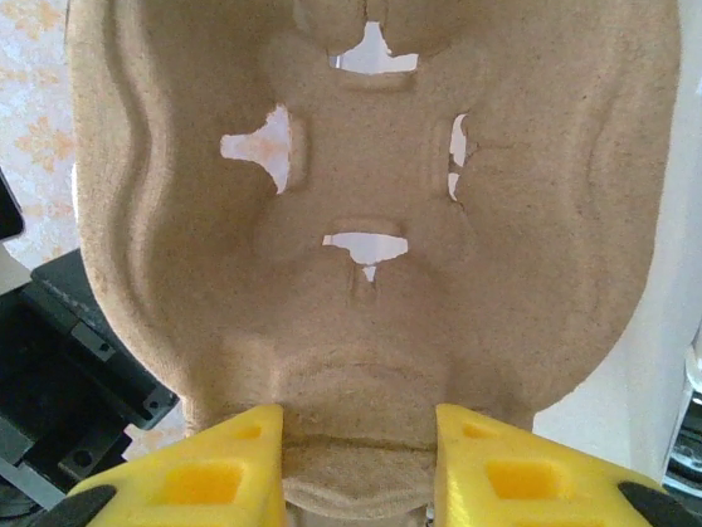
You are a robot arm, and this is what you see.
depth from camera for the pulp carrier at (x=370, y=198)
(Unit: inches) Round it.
It's about 5 in away.

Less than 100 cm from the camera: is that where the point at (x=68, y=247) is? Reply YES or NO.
YES

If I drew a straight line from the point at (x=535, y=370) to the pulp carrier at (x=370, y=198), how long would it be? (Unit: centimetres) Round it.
Approximately 6 cm.

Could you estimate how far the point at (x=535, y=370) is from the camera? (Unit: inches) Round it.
That's 4 in.

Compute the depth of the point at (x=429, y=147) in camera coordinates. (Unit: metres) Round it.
0.12 m from the camera.

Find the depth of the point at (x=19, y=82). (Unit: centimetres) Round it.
Roughly 52 cm from the viewpoint.

